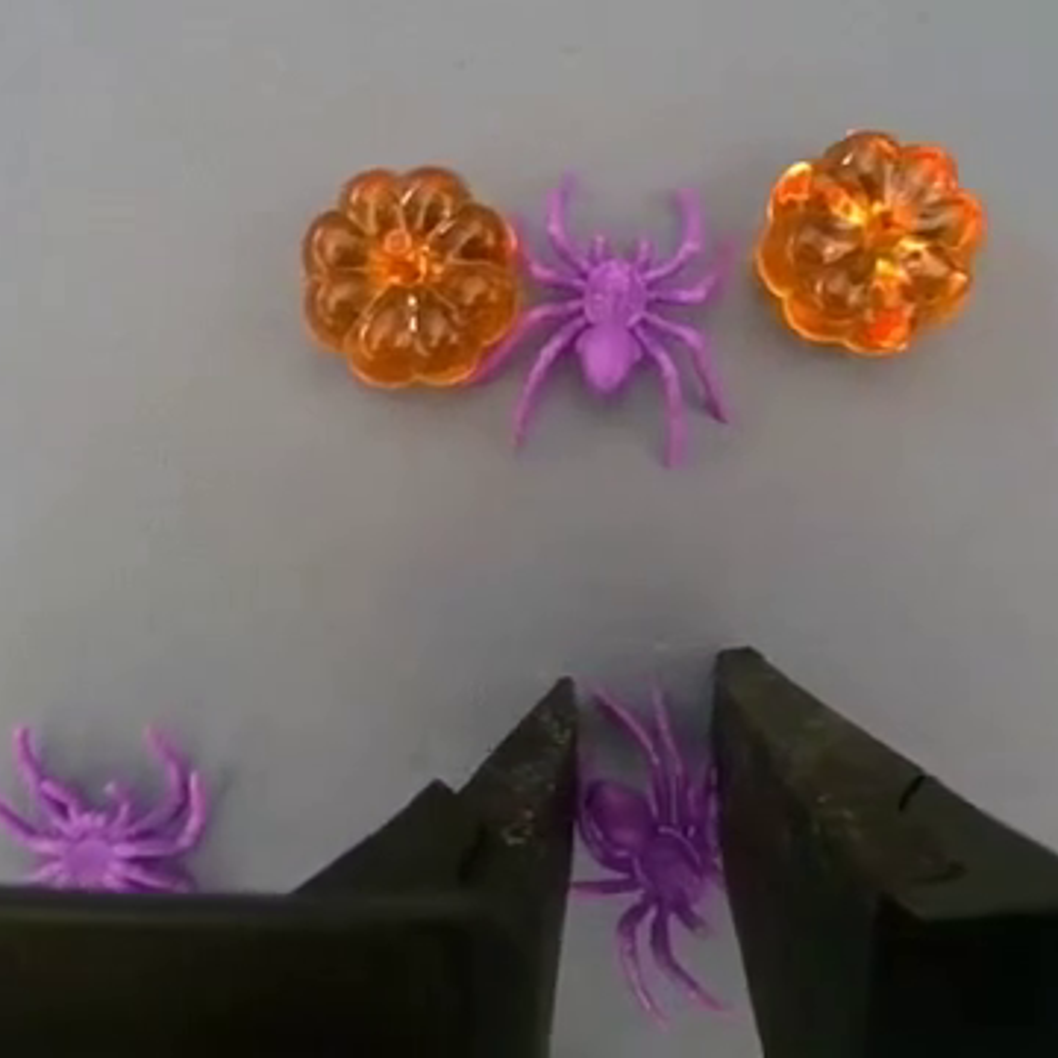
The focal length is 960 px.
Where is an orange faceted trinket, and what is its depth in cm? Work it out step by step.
Pixel: (874, 233)
Edge pixels: (844, 345), (896, 139)
Apparent size = √((896 − 844)² + (345 − 139)²) = 212 px
True size ≈ 2.1 cm
Depth = focal length × true size ÷ apparent size = 960 × 2.1 ÷ 212 = 9.5 cm
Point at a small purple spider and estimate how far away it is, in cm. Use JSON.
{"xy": [104, 847], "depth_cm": 10.3}
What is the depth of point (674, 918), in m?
0.107
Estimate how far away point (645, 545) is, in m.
0.106
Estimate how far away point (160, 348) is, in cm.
10.6
